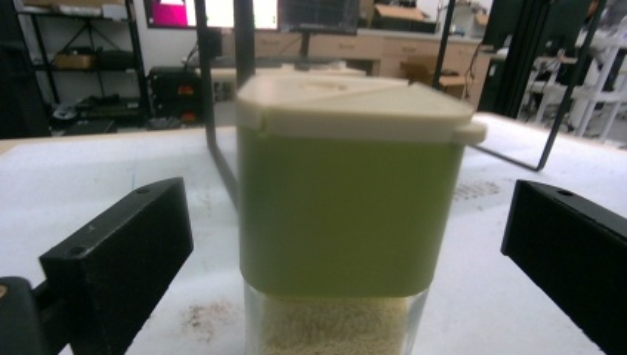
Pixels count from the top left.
The surface at x=303, y=232 vs the surface at x=376, y=15: is the first one farther from the camera? Answer: no
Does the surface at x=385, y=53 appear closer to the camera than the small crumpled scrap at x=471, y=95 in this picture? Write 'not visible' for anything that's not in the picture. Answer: not visible
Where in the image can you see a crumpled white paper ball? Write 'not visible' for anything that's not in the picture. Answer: not visible
